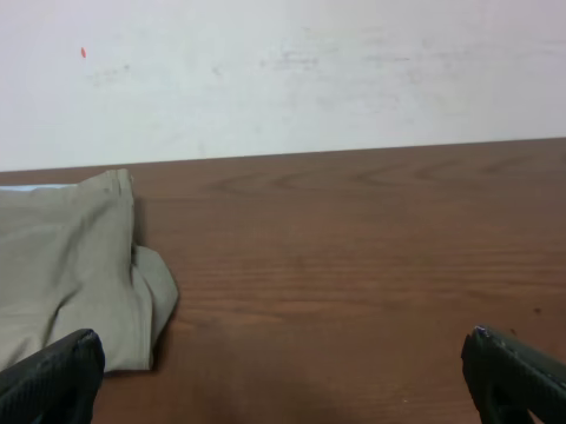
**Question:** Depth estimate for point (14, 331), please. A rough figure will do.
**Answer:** 23 cm

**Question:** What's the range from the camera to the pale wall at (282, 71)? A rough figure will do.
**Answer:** 54 cm

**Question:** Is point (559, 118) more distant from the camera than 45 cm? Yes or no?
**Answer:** yes

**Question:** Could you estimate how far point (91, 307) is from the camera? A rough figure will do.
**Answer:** 26 cm

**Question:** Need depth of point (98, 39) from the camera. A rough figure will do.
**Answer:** 49 cm

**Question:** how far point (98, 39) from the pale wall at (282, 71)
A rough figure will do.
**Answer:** 24 cm

